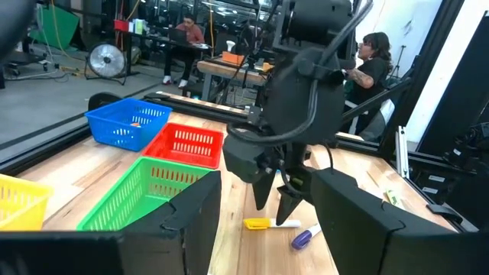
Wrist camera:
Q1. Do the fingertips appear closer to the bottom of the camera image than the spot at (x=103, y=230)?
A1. no

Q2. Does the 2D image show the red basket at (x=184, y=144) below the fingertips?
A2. no

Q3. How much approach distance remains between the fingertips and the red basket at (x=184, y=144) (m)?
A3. 0.376 meters

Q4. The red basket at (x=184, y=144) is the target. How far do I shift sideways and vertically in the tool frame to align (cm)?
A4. left by 13.7 centimeters; down by 12.7 centimeters

